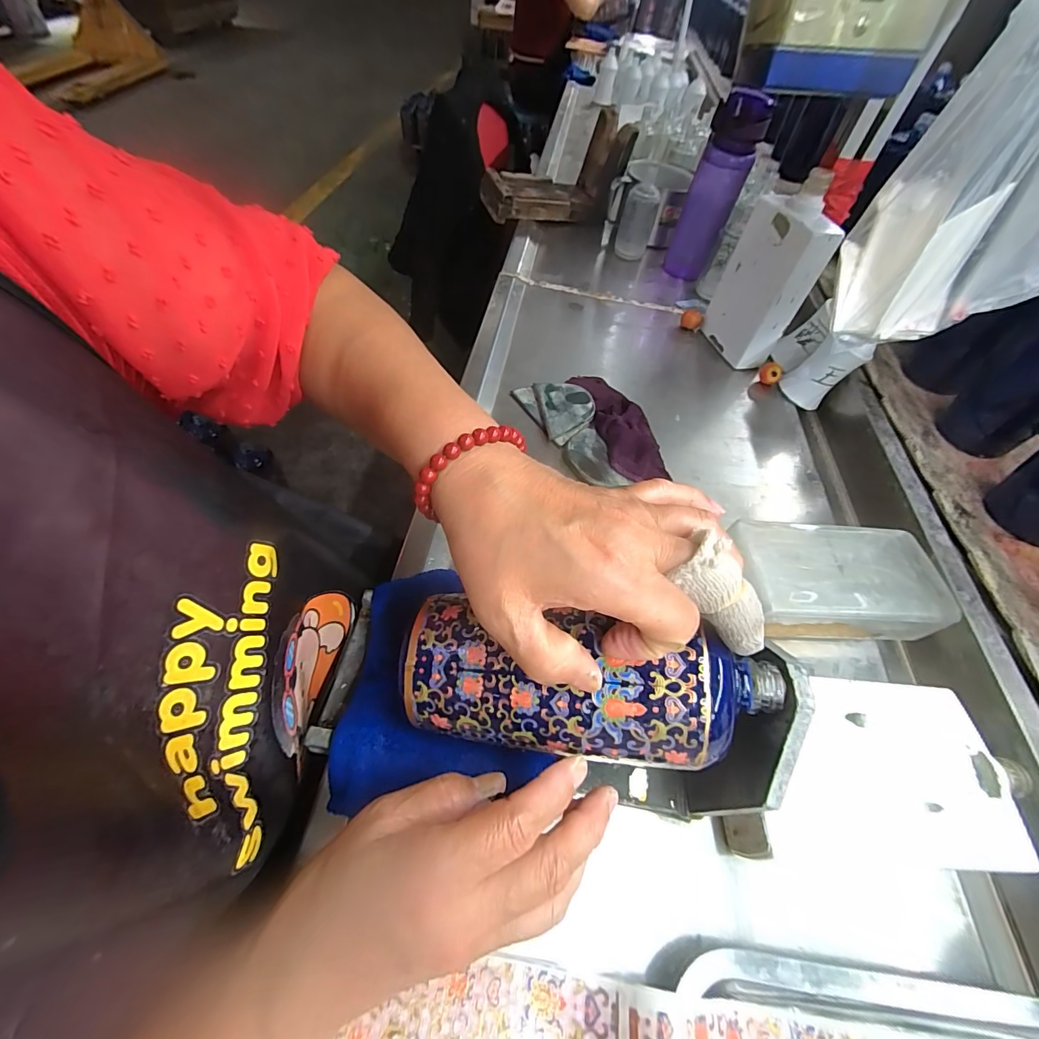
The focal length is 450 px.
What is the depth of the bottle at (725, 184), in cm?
69.4
